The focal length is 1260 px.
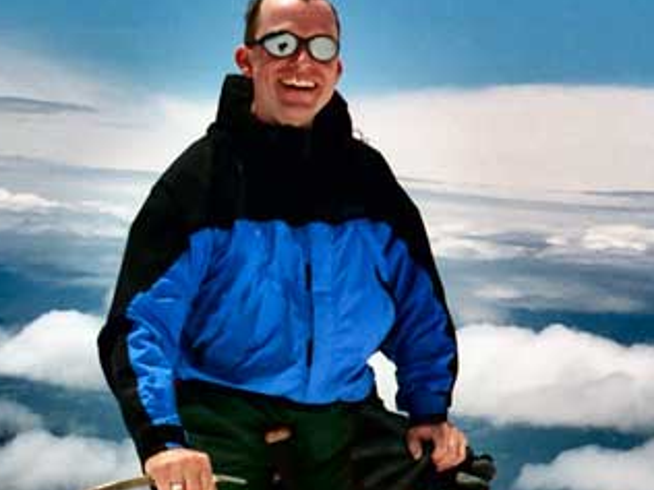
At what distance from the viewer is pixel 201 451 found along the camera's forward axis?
12.7 feet

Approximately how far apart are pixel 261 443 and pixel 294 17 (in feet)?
4.56

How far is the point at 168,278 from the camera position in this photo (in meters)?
3.93

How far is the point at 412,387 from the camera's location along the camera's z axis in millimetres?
4429

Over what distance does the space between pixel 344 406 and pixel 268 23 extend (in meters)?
1.30

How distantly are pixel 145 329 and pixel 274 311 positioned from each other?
42 centimetres

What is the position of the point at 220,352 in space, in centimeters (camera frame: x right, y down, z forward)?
(-34, 35, 409)

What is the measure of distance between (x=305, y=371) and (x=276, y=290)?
30 centimetres

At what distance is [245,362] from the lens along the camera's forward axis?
411cm

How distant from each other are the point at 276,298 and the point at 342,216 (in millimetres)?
368

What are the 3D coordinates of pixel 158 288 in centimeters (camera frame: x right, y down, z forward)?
(-51, 13, 391)

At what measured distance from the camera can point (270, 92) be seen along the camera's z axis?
419cm

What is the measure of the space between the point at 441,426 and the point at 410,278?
1.75 feet

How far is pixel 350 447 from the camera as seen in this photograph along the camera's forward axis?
429 cm

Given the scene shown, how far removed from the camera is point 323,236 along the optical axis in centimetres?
412

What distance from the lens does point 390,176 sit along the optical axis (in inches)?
172

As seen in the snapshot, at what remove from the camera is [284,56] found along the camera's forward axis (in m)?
4.13

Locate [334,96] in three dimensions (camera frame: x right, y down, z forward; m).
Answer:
(0.03, -0.51, 4.37)

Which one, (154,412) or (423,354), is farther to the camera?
(423,354)
